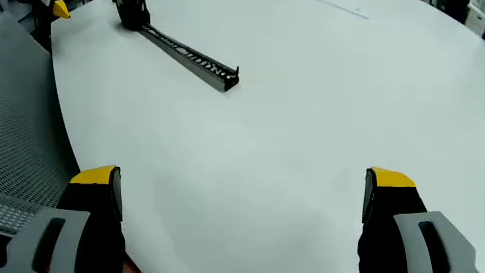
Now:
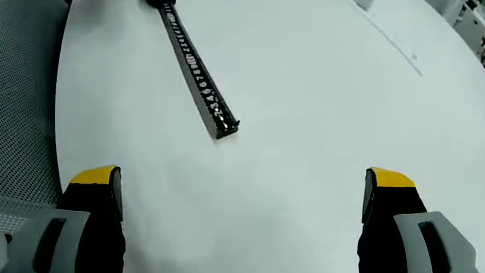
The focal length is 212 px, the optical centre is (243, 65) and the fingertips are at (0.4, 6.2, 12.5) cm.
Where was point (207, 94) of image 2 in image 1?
[206, 64]
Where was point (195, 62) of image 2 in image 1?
[185, 50]
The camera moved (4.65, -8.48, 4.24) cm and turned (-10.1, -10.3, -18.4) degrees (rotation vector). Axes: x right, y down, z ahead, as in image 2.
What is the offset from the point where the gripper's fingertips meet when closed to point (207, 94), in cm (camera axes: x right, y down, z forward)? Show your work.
In image 1: (206, 64)
Lens distortion: small
Without the rotation = (206, 64) rotated by (10.1, 10.3, 18.4) degrees = (252, 21)
Parallax in y = 21 − 94 = -73 px
Pixels from centre = 21 − 65 = -44 px
Depth = (focal length × move down − pixels from centre × move ahead) / parallax = (212 × (-8.48) − (-44) × 4.24) / (-73) = (-1797.76 − (-186.56)) / (-73) = -1611.2 / (-73) = 22.1 cm
Right of the camera = (x − centre x) × depth / focal length = (207 − 243) × 22.1 / 212 = -3.8 cm
Down from the camera = (y − centre y) × depth / focal length = (94 − 65) × 22.1 / 212 = 3.0 cm
Offset = (right, down, depth) − fingertips = (-3.8, 3.0, 22.1) − (0.4, 6.2, 12.5) = (-4.2, -3.2, 9.6) cm
Would the fingertips close on that exact spot? no
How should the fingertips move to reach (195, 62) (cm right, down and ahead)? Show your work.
In image 1: (185, 50)
Lens distortion: small
Without the rotation = (185, 50) rotated by (10.1, 10.3, 18.4) degrees = (236, 1)
Parallax in y = 1 − 62 = -61 px
Pixels from centre = 1 − 65 = -64 px
Depth = (focal length × move down − pixels from centre × move ahead) / parallax = (212 × (-8.48) − (-64) × 4.24) / (-61) = (-1797.76 − (-271.36)) / (-61) = -1526.4 / (-61) = 25.0 cm
Right of the camera = (x − centre x) × depth / focal length = (195 − 243) × 25.0 / 212 = -5.7 cm
Down from the camera = (y − centre y) × depth / focal length = (62 − 65) × 25.0 / 212 = -0.4 cm
Offset = (right, down, depth) − fingertips = (-5.7, -0.4, 25.0) − (0.4, 6.2, 12.5) = (-6.1, -6.6, 12.5) cm
Would the fingertips close on that exact spot? no
